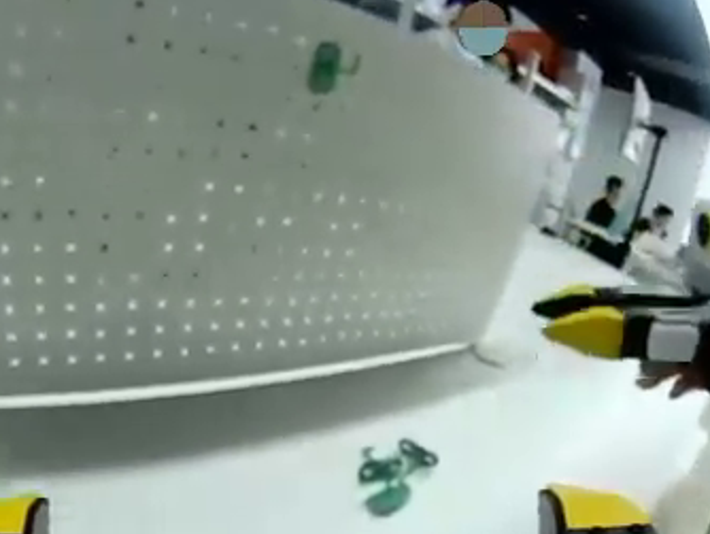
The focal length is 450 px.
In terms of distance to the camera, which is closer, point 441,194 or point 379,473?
point 379,473

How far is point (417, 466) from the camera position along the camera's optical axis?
1.333ft

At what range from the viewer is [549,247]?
5.613ft

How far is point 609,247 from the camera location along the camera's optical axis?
2.101m

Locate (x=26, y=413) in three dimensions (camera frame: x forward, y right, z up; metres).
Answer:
(0.299, -0.280, -0.127)

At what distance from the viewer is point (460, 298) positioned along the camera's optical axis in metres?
0.608

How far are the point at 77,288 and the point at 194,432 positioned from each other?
6.42 inches

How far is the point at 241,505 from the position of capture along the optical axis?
307 mm

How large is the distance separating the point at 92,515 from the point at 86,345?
14.3 centimetres

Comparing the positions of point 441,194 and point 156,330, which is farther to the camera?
point 441,194

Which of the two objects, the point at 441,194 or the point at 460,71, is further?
the point at 441,194

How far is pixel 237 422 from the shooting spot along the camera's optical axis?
0.393 metres

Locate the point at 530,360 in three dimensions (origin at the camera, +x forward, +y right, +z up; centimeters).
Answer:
(70.0, 29.4, -15.0)

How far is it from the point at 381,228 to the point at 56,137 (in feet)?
1.030

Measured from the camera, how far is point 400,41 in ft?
1.222

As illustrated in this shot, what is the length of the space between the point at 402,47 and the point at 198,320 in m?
0.307

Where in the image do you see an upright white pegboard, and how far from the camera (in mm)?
(222, 173), 333 mm

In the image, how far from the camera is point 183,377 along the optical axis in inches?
15.58
